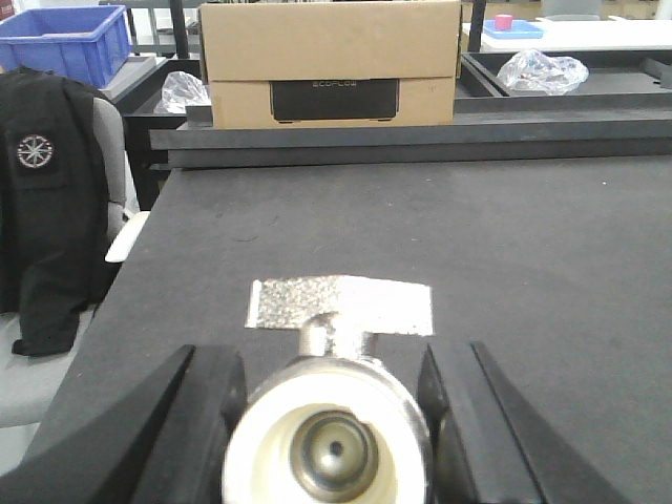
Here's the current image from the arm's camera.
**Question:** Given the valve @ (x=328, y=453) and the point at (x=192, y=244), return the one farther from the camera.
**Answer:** The point at (x=192, y=244)

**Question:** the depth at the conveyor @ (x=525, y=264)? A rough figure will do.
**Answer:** About 73 cm

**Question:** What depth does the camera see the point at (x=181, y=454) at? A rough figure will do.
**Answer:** About 8 cm

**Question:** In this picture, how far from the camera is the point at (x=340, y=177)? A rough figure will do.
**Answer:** About 97 cm

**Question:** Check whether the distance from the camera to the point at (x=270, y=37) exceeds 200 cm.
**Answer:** No

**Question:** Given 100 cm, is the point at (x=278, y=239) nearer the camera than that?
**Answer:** Yes

